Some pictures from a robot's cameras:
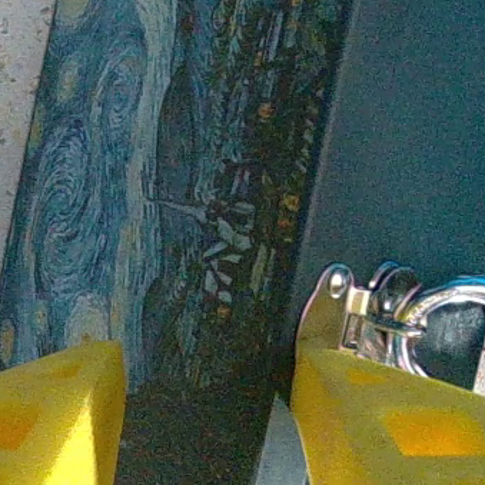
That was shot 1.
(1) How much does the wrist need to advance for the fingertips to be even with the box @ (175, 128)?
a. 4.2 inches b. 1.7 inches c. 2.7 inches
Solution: b
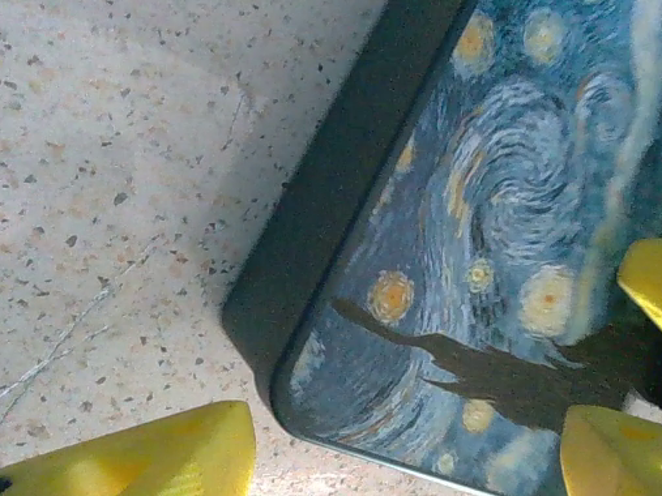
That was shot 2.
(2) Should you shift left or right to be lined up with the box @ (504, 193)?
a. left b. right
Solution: b
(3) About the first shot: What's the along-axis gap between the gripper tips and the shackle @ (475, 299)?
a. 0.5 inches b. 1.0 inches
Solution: a
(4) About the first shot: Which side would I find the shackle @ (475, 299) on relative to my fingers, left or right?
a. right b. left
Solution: a
